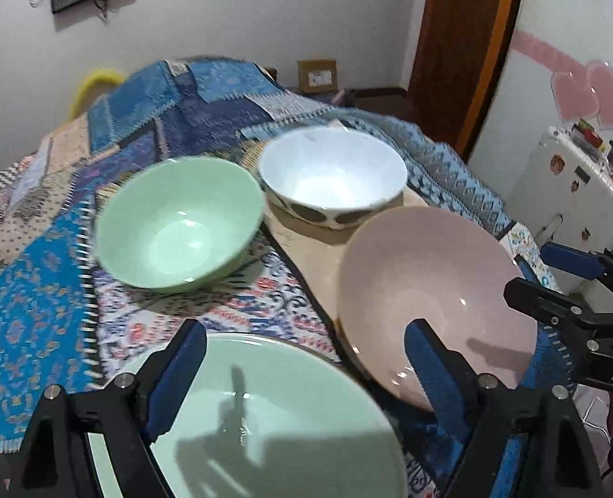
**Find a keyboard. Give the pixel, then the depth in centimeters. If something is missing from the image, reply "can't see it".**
can't see it

